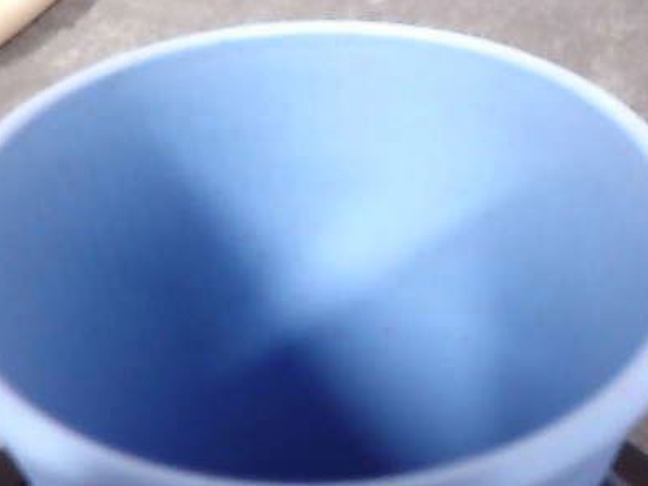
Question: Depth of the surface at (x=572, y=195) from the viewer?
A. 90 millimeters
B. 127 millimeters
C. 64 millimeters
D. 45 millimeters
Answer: A.

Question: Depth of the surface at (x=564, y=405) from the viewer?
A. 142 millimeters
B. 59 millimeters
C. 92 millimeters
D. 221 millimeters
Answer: C.

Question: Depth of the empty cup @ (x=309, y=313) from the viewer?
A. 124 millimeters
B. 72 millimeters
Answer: A.

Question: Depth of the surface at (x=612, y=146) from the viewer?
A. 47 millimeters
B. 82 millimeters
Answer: B.

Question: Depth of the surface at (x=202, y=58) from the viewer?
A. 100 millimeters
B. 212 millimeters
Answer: A.

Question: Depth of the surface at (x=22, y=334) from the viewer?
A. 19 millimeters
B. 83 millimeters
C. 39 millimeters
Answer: B.

